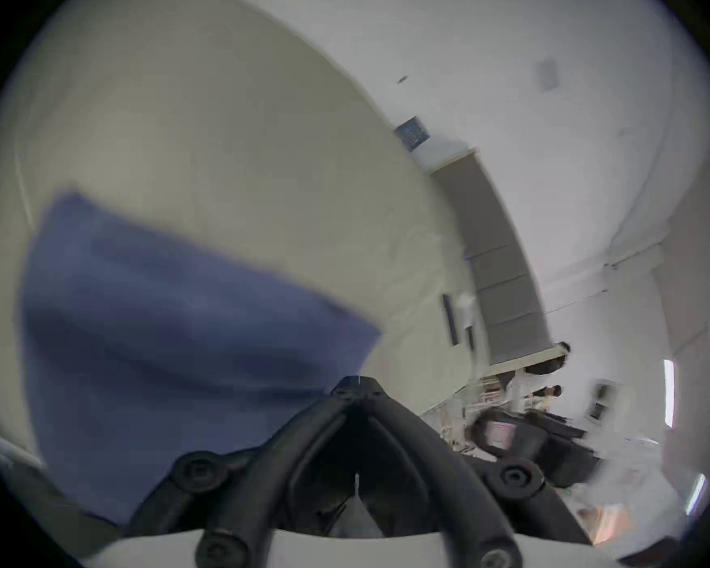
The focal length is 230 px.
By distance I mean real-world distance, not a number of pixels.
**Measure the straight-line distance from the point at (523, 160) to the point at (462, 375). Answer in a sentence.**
Measured in 3D, the distance from the point at (523, 160) to the point at (462, 375) is 1564 mm.

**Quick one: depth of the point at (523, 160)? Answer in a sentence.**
The range from the camera to the point at (523, 160) is 1191 mm.

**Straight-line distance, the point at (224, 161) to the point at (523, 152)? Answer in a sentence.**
The vector from the point at (224, 161) to the point at (523, 152) has a length of 1775 mm.

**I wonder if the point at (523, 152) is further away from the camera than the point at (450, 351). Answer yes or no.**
yes

